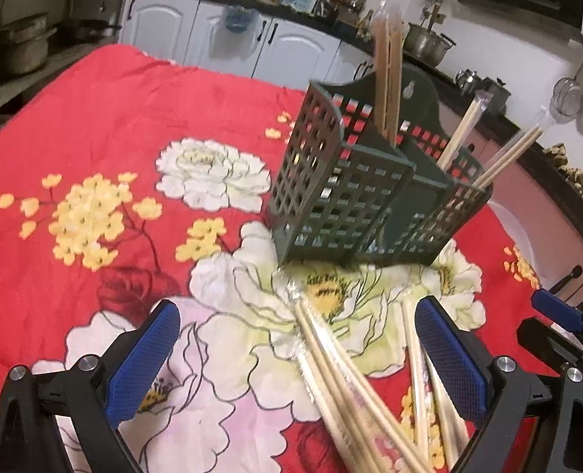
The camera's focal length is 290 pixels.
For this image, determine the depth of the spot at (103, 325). I'd estimate 13.3 cm.
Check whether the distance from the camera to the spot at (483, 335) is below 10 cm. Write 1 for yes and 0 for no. 0
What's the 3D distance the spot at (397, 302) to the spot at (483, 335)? I'd say 11.7 cm.
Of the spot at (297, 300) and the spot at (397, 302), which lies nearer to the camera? The spot at (297, 300) is closer to the camera.
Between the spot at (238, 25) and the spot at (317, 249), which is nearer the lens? The spot at (317, 249) is the nearer one.
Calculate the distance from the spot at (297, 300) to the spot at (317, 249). ~4.4 cm
